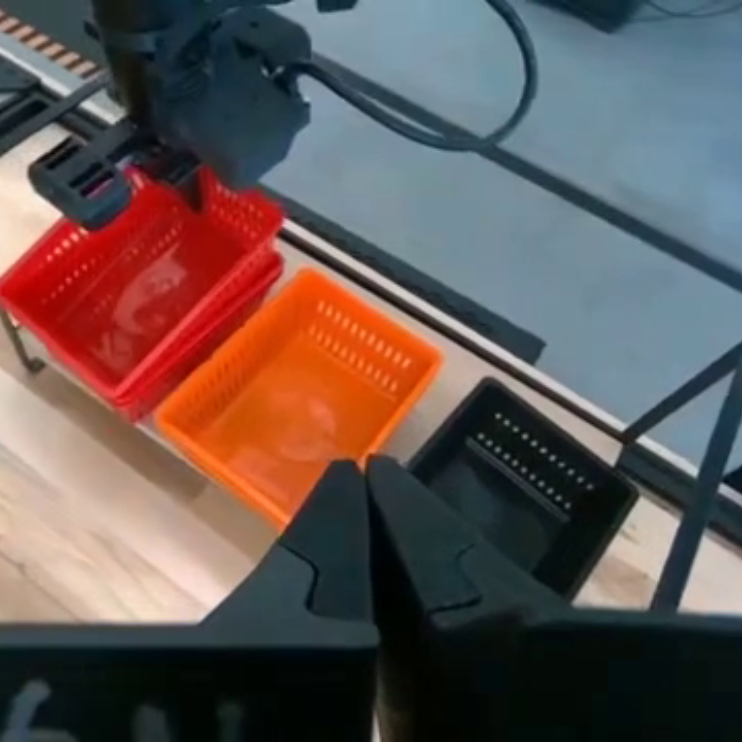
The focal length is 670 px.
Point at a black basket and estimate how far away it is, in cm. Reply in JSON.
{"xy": [510, 470], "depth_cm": 44.4}
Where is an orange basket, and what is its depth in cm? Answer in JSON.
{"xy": [299, 398], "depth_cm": 46.9}
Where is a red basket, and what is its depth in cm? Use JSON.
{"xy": [120, 289], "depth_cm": 49.5}
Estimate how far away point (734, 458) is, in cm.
157.1
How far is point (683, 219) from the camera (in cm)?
200.4
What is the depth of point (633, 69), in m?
2.410
